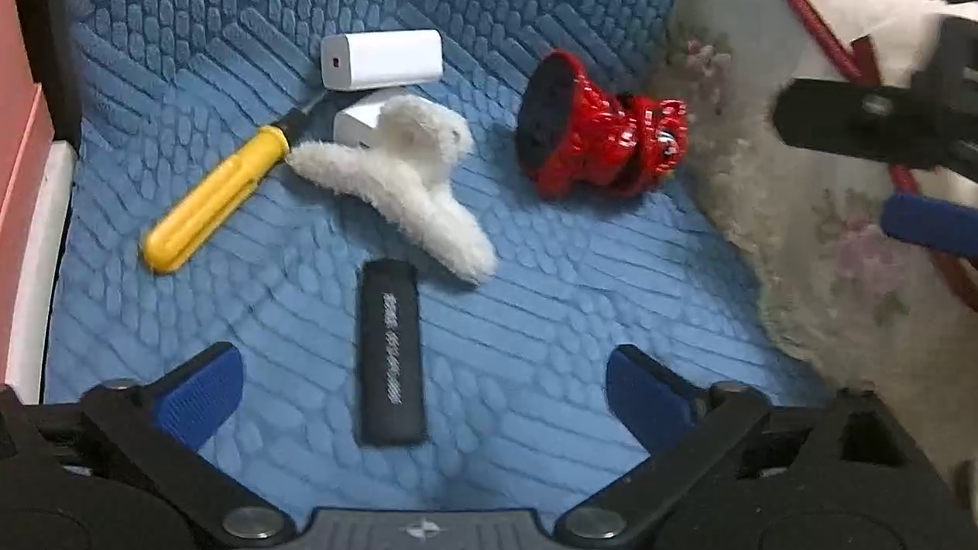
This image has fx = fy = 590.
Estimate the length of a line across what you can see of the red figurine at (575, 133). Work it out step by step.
Real size ≈ 9.1 cm
Edges: (520, 109), (669, 174)
Apparent size = √((669 - 520)² + (174 - 109)²) = 163 px
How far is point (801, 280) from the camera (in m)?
0.27
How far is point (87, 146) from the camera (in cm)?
26.5
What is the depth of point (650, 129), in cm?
29.0
